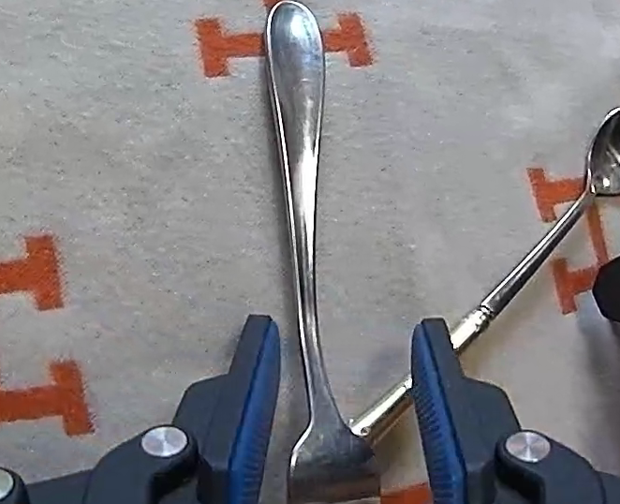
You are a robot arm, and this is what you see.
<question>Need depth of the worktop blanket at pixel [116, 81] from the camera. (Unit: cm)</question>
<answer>12.8 cm.</answer>
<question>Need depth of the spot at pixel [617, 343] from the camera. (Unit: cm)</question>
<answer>16.3 cm.</answer>
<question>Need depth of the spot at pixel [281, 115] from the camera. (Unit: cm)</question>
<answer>13.7 cm.</answer>
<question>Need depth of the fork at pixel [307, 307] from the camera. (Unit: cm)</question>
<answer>13.3 cm.</answer>
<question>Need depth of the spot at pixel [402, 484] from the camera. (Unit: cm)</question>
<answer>13.5 cm.</answer>
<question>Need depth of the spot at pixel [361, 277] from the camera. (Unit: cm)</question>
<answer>14.0 cm.</answer>
